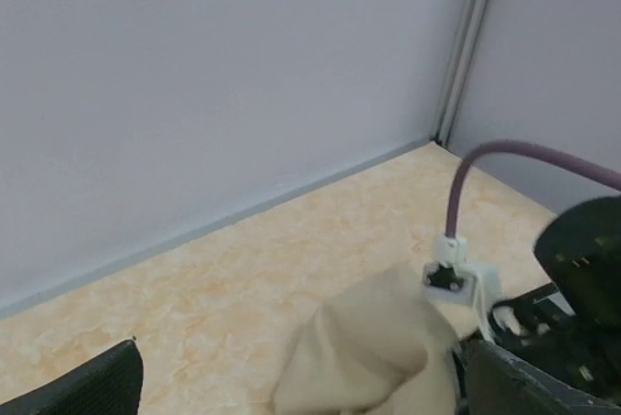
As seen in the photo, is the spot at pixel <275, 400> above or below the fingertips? below
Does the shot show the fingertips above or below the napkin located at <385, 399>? above
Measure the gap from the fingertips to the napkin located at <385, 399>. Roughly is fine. ~38 cm
